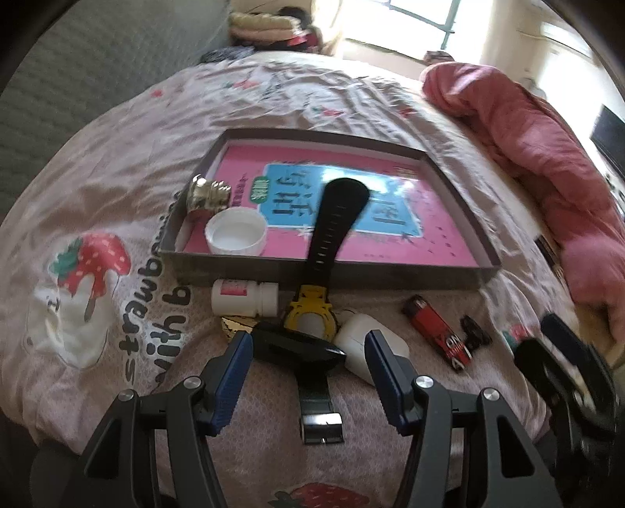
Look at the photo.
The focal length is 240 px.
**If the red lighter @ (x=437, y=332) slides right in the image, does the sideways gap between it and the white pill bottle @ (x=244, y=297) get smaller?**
no

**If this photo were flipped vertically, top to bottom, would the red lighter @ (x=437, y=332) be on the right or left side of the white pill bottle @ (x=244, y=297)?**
right

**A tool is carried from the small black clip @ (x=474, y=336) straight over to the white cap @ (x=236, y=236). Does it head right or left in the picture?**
left

